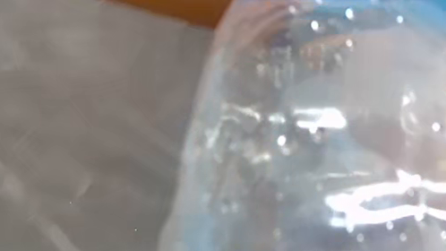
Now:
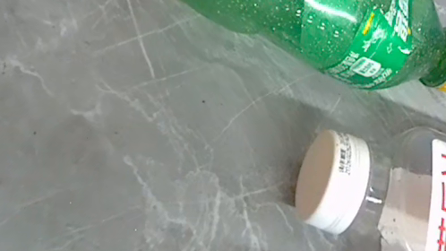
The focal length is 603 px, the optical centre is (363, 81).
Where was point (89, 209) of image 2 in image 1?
out of view
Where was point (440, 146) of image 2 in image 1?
out of view
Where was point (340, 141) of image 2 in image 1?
out of view
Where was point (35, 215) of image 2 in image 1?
out of view
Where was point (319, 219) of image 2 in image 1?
out of view
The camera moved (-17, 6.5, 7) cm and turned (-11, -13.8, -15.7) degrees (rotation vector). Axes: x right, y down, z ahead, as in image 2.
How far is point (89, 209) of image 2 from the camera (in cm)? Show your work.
Same point in image 1: out of view, so can't triangulate
Estimated depth ≈ 23.7 cm
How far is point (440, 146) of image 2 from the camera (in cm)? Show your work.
Same point in image 1: out of view, so can't triangulate
Estimated depth ≈ 27.8 cm
